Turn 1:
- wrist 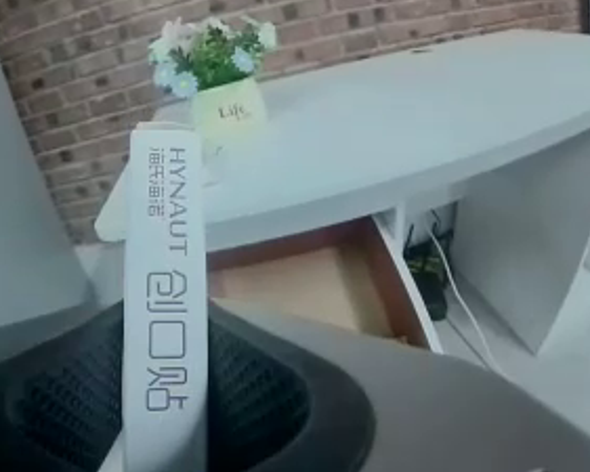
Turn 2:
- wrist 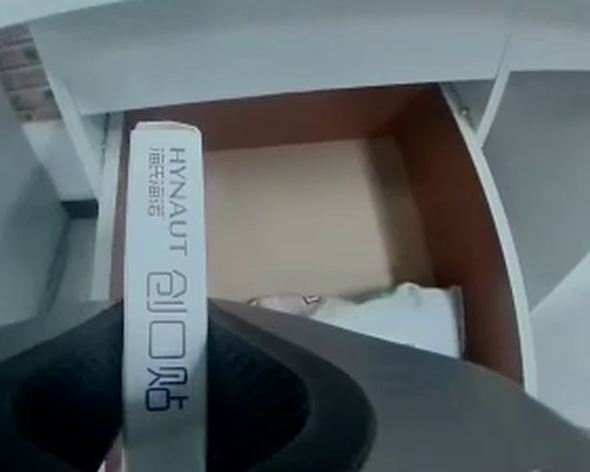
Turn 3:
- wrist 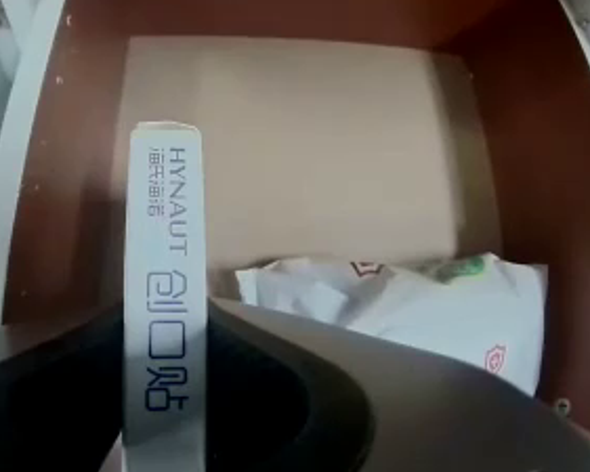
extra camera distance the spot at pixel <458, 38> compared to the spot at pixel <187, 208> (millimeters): 132
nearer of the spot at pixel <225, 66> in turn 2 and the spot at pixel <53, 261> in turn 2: spot at pixel <225, 66> in turn 2
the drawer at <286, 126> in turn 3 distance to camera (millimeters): 209
